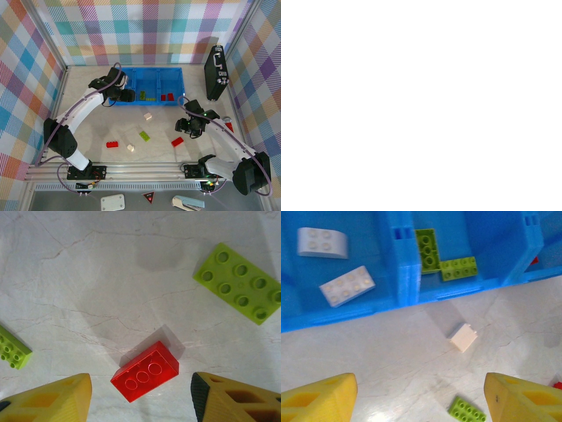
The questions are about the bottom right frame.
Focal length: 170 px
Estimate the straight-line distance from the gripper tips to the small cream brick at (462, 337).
Around 20.1 centimeters to the small cream brick at (462, 337).
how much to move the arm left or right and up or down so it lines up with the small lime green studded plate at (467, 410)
Correction is 7.9 centimeters right and 19.0 centimeters down.
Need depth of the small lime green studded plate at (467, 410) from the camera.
The camera is 28.2 centimeters from the small lime green studded plate at (467, 410).
